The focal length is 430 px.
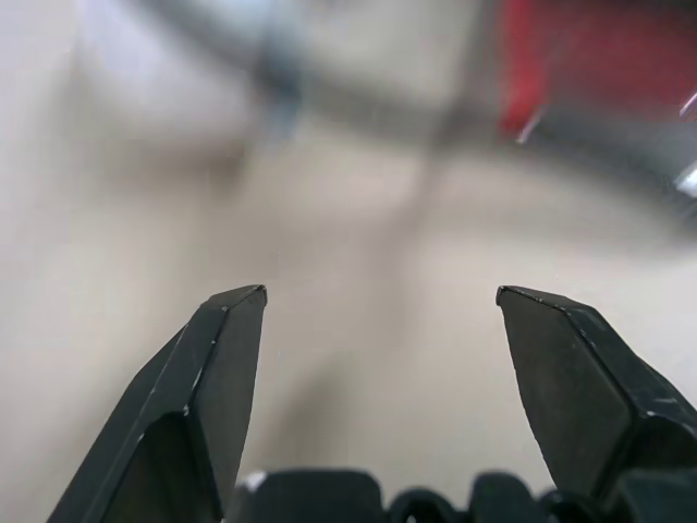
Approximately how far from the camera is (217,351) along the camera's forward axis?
2.72 inches

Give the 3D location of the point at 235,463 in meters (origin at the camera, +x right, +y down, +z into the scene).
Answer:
(-0.020, 0.035, 0.075)

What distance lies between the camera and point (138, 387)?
0.208 ft

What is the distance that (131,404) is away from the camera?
61 millimetres

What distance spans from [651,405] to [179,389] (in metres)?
0.068

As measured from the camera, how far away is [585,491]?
0.222 feet

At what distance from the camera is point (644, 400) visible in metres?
0.061

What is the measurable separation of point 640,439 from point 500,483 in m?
0.021

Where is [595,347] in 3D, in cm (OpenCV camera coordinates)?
(4.0, 1.3, 6.8)

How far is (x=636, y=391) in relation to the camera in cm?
6.2

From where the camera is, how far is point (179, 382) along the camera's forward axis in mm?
63

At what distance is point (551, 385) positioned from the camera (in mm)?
79

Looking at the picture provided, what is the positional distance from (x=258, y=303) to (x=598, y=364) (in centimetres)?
6.8

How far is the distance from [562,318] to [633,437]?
2.2 centimetres

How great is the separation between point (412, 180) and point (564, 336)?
113 mm

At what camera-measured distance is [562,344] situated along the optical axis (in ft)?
0.248

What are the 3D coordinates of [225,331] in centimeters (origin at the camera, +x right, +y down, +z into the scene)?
(-2.1, 1.2, 7.3)
